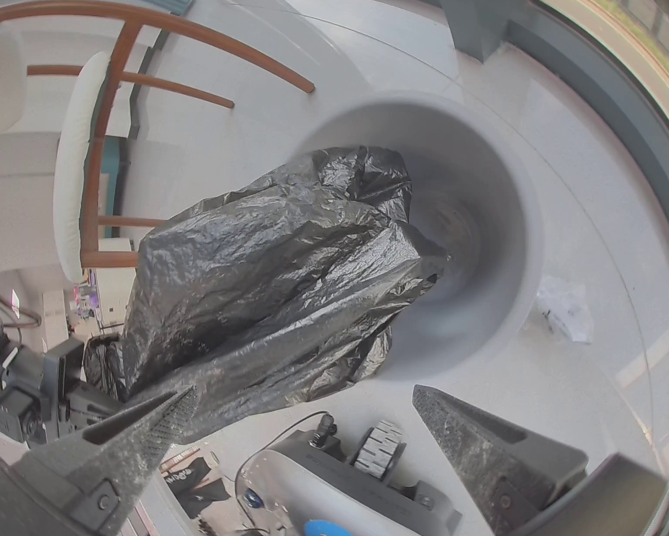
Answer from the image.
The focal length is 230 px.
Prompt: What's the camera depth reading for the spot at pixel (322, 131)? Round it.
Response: 18 centimetres

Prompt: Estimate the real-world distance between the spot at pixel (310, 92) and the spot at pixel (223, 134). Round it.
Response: 33 centimetres

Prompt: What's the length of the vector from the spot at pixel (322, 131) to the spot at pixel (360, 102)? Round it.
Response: 4 centimetres

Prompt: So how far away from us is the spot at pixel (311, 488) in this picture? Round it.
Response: 23 centimetres

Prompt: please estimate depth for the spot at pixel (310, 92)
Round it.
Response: 40 centimetres

